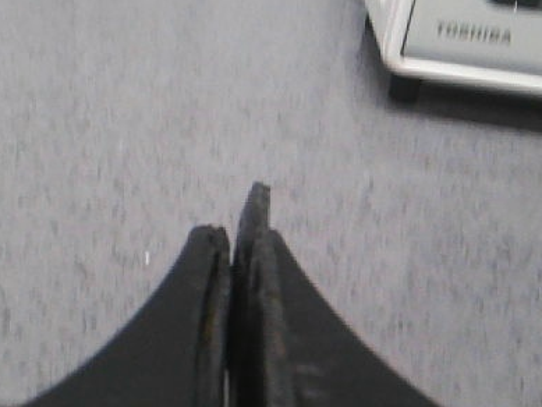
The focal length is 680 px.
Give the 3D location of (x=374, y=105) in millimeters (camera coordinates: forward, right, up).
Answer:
(403, 61, 58)

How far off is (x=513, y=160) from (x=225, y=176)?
15.8cm

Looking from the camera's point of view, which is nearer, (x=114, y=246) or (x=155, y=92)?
(x=114, y=246)

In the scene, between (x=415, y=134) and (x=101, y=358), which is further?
(x=415, y=134)

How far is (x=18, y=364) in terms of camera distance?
0.202 m

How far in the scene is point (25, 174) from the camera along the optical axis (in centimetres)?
28.5

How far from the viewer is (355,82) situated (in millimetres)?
430

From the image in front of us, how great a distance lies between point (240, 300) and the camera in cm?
11.2

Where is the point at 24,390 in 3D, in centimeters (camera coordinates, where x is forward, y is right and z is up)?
(19.5, -6.8, -5.1)

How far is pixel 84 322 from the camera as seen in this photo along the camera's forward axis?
0.720 ft

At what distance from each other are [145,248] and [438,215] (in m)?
0.130

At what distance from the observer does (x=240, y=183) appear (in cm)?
30.5

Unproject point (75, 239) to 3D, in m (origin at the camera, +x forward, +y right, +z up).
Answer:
(0.254, -0.072, -0.013)

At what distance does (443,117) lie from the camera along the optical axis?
401mm

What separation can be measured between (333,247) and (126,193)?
3.48 inches

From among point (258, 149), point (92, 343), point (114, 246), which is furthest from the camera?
point (258, 149)

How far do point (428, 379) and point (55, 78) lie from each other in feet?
0.847

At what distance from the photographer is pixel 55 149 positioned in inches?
12.05

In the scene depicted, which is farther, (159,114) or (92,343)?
(159,114)

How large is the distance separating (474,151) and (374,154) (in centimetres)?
5.9

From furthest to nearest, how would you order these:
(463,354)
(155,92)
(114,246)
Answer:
1. (155,92)
2. (114,246)
3. (463,354)

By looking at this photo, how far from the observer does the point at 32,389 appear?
0.196 m

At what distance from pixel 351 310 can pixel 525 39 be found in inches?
8.31
